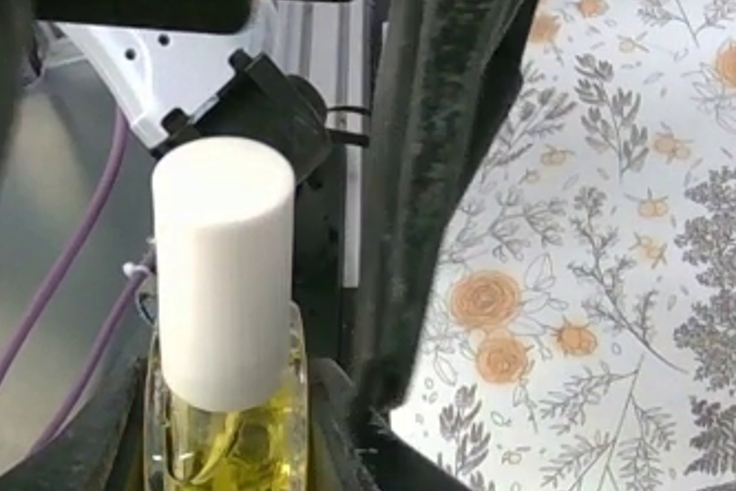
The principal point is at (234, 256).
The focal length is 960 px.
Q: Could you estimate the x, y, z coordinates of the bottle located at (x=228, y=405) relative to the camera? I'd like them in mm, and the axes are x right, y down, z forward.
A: [-1, 18, 114]
